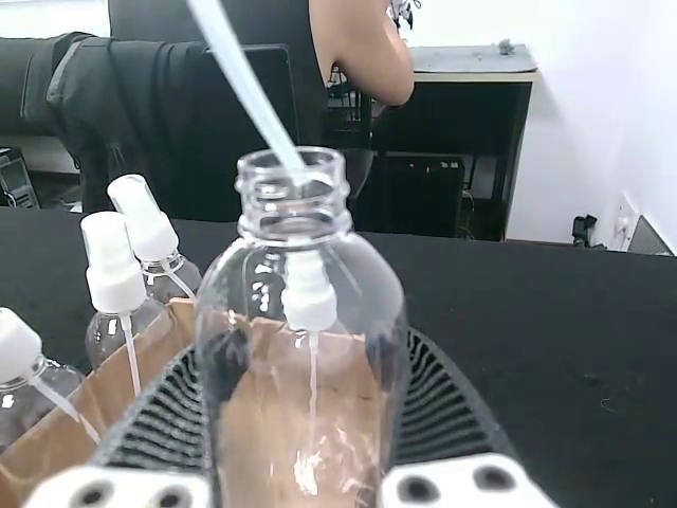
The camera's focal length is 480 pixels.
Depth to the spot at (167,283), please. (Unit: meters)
0.246 m from the camera.
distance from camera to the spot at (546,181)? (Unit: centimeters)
Approximately 165.1 cm.
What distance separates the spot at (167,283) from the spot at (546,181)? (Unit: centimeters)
The distance is about 164.3 cm.
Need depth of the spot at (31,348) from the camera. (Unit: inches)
The spot at (31,348) sits about 6.9 in away.
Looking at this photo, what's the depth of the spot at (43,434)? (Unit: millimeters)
I'd say 187 mm.
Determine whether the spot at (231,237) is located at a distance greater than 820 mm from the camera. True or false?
False
